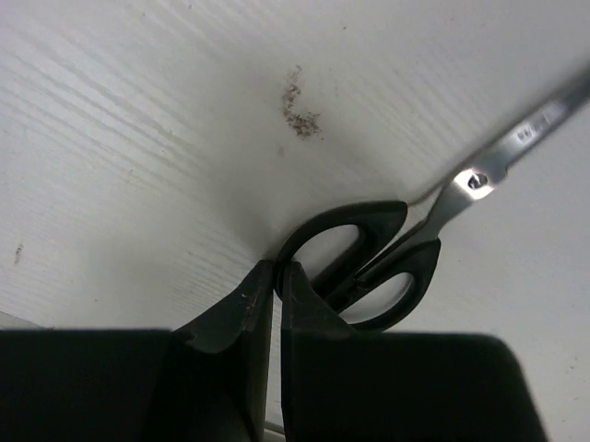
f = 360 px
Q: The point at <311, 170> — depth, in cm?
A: 12.7
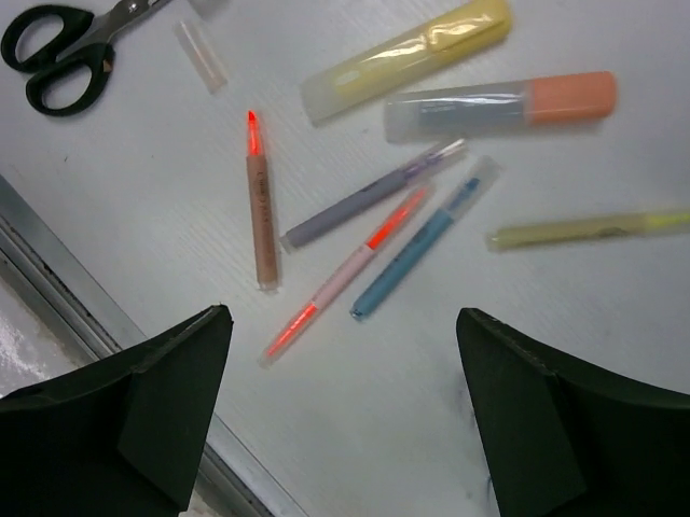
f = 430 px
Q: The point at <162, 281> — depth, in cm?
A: 27.1
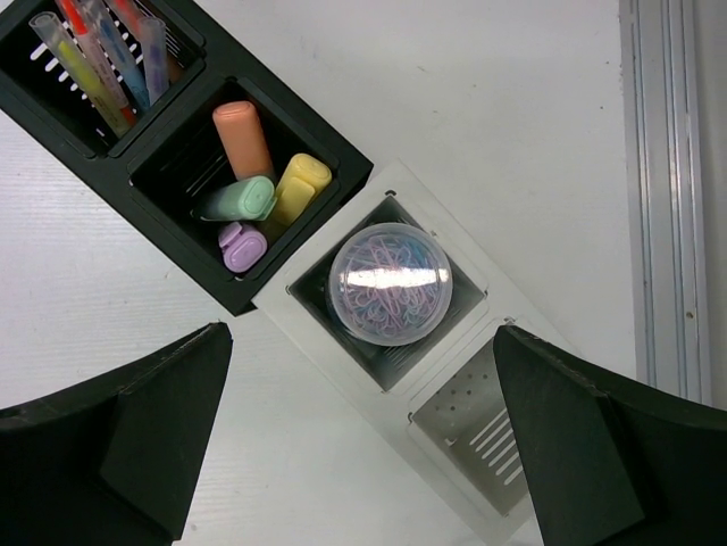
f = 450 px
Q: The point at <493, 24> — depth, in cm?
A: 37.7
